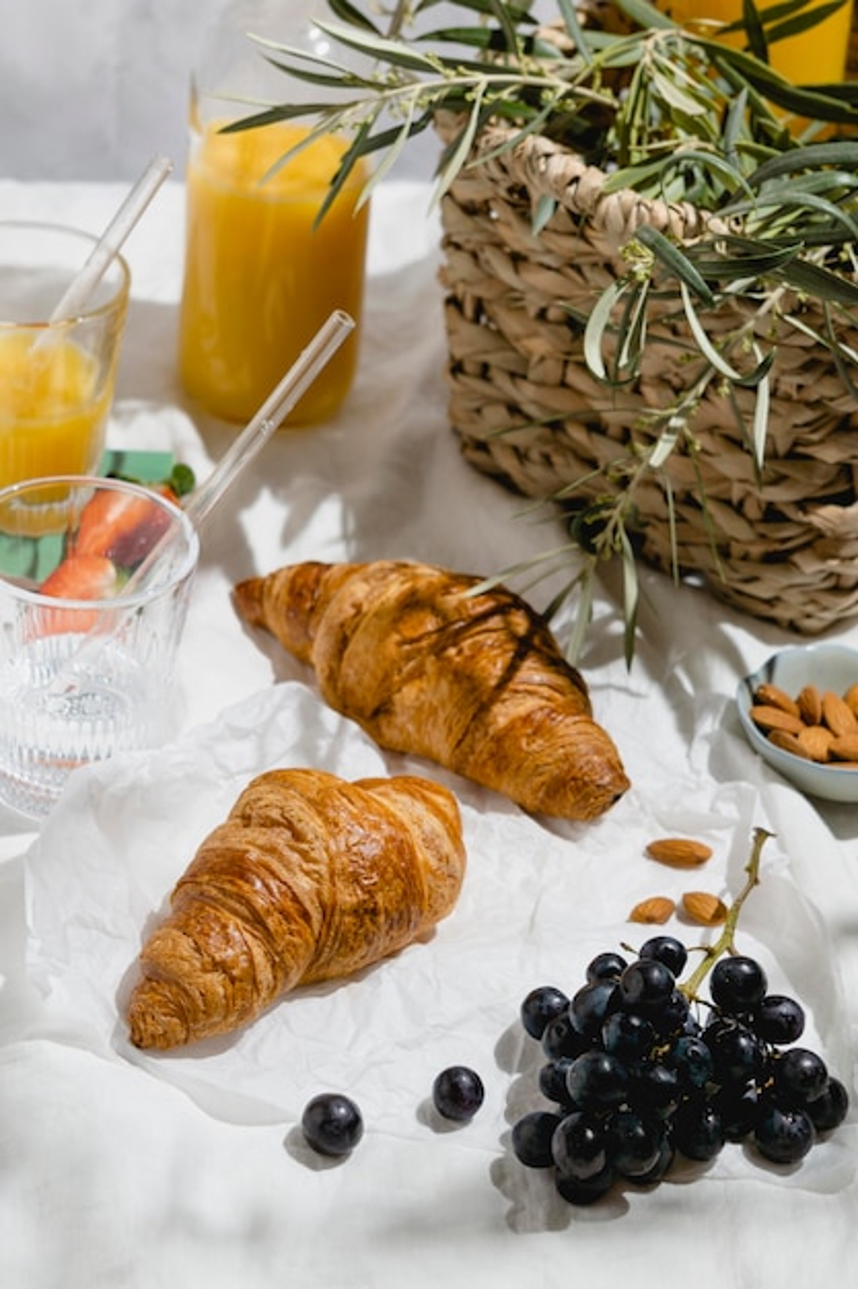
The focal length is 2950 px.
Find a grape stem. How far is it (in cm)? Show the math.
Pixel: (729, 921)
Edge pixels: (692, 999), (770, 832)
Span in the image = sqrt((770 - 692)**2 + (999 - 832)**2) = 184 px
Actual span ~ 5.7 cm
Distance = focal length * actual span / span in the image = 2950 * 5.7 / 184 = 91.4 cm
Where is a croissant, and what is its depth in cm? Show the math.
Pixel: (445, 676)
Edge pixels: (256, 577), (626, 783)
Span in the image = sqrt((626 - 256)**2 + (783 - 577)**2) = 423 px
Actual span ~ 15.0 cm
Distance = focal length * actual span / span in the image = 2950 * 15.0 / 423 = 104.6 cm
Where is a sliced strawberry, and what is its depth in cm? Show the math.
Pixel: (122, 526)
Edge pixels: (75, 542), (173, 499)
Span in the image = sqrt((173 - 75)**2 + (542 - 499)**2) = 107 px
Actual span ~ 3.8 cm
Distance = focal length * actual span / span in the image = 2950 * 3.8 / 107 = 104.8 cm
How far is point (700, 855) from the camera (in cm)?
100.5
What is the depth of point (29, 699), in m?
1.013
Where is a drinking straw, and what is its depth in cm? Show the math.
Pixel: (215, 482)
Edge pixels: (54, 692), (346, 314)
Span in the image = sqrt((346 - 54)**2 + (692 - 314)**2) = 478 px
Actual span ~ 16.9 cm
Distance = focal length * actual span / span in the image = 2950 * 16.9 / 478 = 104.3 cm
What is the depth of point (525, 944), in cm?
97.4
